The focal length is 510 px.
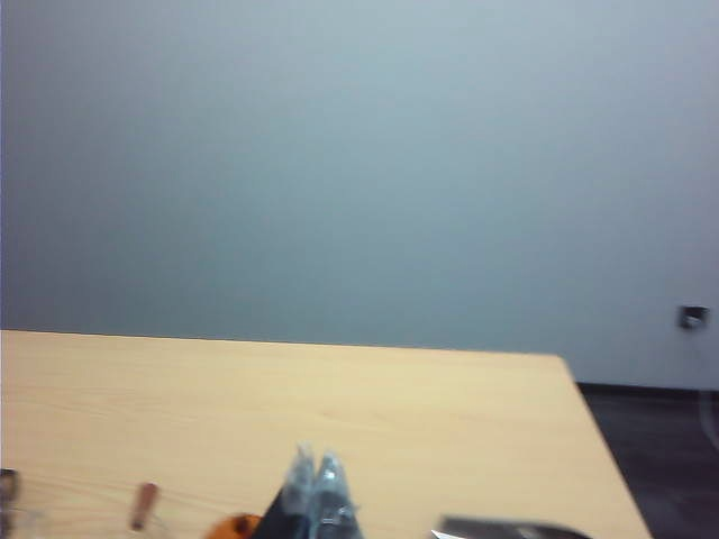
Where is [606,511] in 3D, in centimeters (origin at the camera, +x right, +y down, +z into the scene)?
(24.3, 24.7, 51.9)

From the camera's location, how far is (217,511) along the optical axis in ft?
1.717

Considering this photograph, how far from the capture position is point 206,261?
173.8cm

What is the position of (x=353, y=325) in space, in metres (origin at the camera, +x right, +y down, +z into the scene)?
(-0.046, 0.209, 1.863)

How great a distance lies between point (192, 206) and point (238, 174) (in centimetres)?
18.7

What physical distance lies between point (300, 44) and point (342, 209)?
0.516 m

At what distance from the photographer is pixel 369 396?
28.18 inches

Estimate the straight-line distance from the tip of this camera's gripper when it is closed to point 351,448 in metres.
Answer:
0.548

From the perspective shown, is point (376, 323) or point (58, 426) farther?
point (376, 323)

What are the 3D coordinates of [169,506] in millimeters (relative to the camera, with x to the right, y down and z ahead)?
(-203, 247, 530)

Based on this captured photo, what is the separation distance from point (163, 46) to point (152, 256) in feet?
2.170

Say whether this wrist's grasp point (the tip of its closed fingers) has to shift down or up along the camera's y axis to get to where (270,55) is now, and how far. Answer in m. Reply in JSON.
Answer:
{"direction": "up", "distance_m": 0.670}

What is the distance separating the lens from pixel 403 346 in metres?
1.909

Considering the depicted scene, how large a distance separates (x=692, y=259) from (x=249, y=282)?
5.139 ft

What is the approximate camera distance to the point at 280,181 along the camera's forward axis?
1.661m

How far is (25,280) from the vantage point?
5.708 ft

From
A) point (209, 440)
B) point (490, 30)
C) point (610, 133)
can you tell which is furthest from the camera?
point (610, 133)

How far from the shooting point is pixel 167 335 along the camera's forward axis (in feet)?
5.999

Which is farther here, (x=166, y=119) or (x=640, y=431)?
(x=640, y=431)

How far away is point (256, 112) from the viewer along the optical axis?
1.583 m

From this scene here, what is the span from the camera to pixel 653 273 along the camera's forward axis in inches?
72.40

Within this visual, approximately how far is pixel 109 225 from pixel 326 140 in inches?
30.06

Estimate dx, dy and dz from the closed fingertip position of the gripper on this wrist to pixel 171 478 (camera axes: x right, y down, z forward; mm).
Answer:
(-206, 196, 472)

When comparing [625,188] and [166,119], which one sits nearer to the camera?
[166,119]

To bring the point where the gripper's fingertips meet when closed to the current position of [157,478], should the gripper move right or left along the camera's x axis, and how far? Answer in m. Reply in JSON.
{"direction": "left", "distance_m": 0.221}

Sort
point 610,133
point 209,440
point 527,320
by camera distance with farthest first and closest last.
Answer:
1. point 527,320
2. point 610,133
3. point 209,440

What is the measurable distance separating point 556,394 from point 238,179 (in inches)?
48.85
